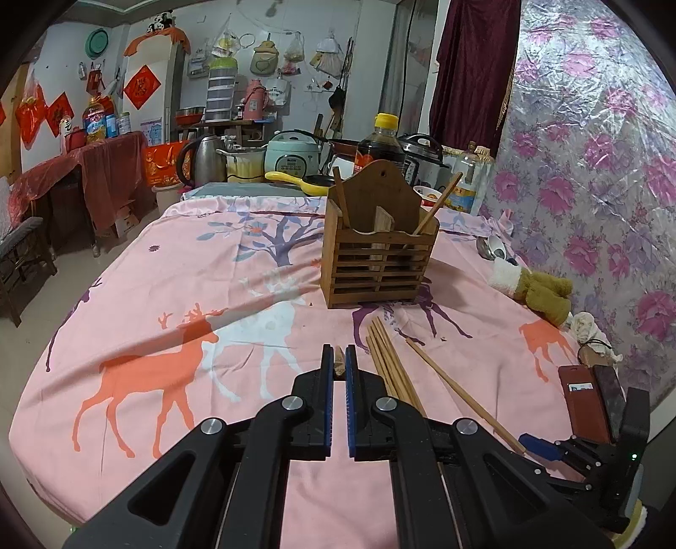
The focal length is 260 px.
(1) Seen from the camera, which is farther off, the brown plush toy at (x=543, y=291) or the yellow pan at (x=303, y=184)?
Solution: yellow pan
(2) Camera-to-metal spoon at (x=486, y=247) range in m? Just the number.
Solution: 0.600
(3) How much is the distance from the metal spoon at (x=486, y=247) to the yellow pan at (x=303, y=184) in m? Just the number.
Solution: 0.572
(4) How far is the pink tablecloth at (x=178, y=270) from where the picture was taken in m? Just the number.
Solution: 0.376
